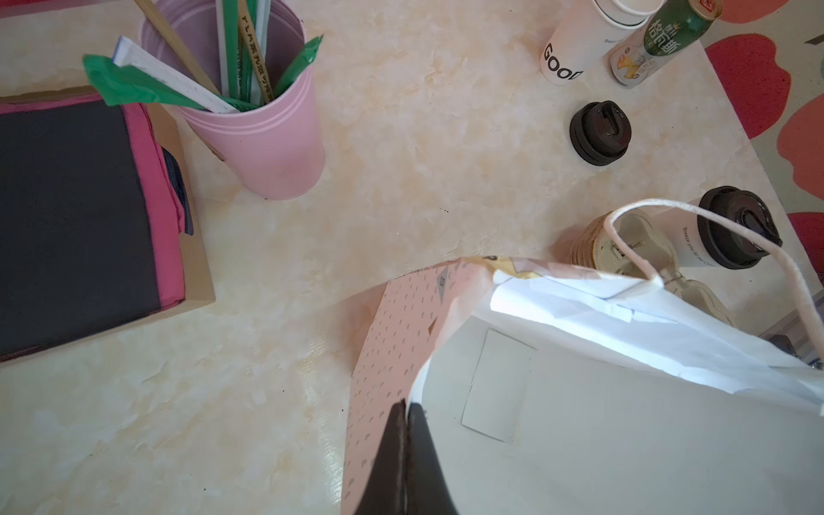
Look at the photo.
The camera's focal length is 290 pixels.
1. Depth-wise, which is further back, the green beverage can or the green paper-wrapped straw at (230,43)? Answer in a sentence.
My answer is the green beverage can.
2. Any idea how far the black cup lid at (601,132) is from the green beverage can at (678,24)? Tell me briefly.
approx 14.7 cm
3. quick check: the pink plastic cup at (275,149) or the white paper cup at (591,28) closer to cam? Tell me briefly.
The pink plastic cup, it seems.
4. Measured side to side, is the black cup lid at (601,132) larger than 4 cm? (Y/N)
Y.
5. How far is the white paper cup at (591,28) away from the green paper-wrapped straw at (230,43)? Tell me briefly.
Somewhere around 40.4 cm.
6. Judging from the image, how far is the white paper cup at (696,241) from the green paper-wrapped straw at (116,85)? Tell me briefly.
51.5 cm or so.
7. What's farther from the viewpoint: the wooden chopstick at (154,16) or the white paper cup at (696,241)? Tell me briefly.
The white paper cup.
